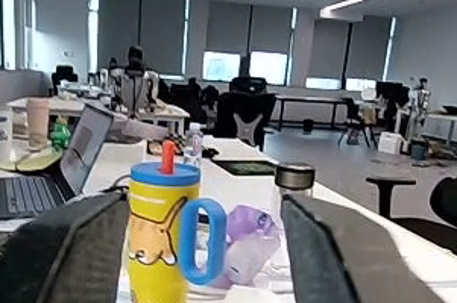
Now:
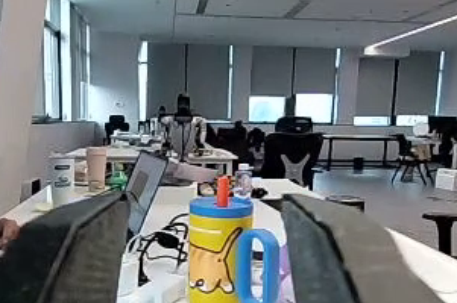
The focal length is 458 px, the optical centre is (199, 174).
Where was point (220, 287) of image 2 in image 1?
[162, 258]
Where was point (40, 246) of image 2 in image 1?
on the gripper
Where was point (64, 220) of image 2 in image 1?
on the gripper
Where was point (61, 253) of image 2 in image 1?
on the gripper
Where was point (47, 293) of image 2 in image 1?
on the gripper
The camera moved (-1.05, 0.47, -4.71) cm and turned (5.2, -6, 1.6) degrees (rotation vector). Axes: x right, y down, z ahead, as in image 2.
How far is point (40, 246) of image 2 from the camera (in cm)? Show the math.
Match in image 1: it moves with the camera, so can't triangulate
Depth ≈ 7.0 cm
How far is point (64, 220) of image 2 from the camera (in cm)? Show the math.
Match in image 1: it moves with the camera, so can't triangulate
Depth ≈ 7.7 cm
